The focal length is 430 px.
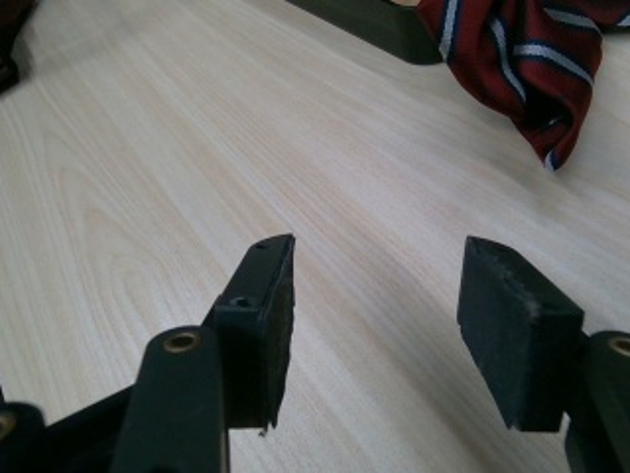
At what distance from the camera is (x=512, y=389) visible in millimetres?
75

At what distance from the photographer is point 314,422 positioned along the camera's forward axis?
0.139 m

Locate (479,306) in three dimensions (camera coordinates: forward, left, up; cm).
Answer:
(9.0, -3.5, -1.5)

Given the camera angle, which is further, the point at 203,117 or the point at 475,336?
the point at 203,117

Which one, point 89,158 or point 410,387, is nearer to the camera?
point 410,387

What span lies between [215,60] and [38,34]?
0.185m

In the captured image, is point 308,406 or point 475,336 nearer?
point 475,336

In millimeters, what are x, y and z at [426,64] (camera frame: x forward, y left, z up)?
(191, -51, 78)

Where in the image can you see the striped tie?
[532, 60]

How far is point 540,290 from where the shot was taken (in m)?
0.072

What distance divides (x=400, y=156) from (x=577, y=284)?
8.0 cm

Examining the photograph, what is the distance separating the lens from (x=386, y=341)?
0.470 ft

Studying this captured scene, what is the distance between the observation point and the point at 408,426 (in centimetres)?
13.0

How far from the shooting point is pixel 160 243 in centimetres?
19.6

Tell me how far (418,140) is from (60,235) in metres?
0.181

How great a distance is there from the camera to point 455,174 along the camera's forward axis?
16.2cm

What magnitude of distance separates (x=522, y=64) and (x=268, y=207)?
0.109 m

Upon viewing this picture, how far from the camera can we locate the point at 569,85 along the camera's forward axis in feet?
0.427
